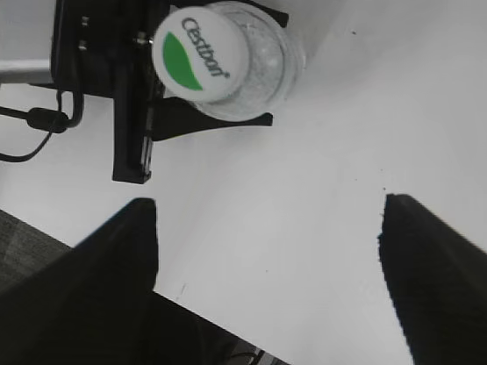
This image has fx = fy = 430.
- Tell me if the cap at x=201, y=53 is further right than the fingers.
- no
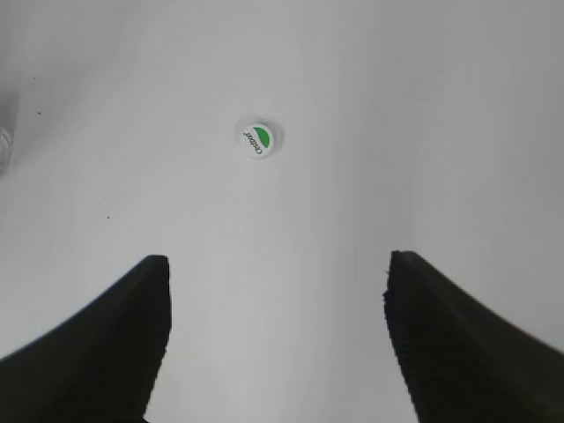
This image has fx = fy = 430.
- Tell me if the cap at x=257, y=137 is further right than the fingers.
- no
